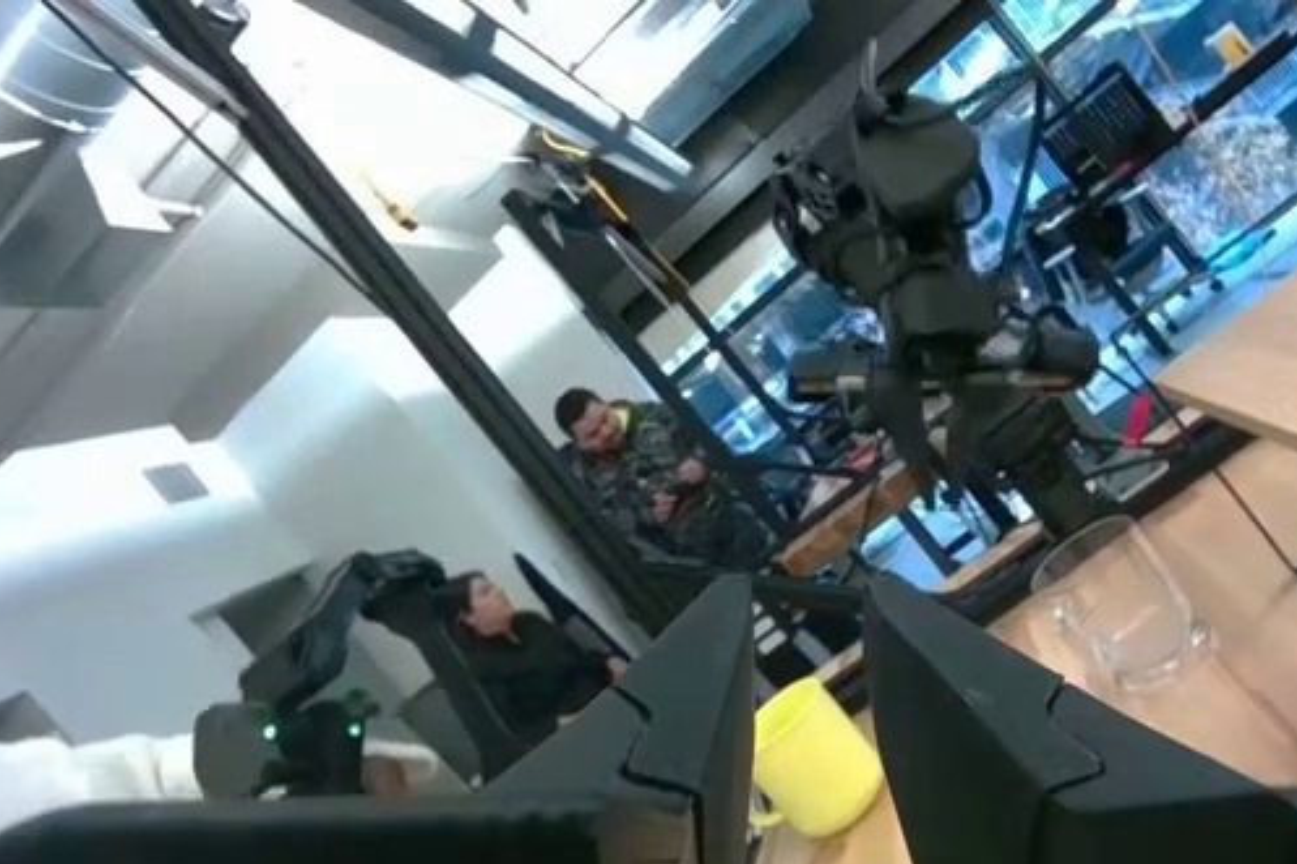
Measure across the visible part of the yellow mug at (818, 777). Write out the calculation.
Actual size ≈ 11.4 cm
Opposite edges: (818, 679), (818, 839)
Size in pixels = 839 - 679 = 160 px
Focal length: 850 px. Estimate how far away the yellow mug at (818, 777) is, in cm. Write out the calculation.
Distance = focal length · actual size / size in pixels = 850 · 11.4 / 160 = 60.6 cm
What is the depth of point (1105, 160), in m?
3.68
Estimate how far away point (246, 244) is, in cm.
330.1
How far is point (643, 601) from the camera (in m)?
0.81
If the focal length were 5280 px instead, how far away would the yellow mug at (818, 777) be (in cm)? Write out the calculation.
Distance = focal length · actual size / size in pixels = 5280 · 11.4 / 160 = 376.2 cm
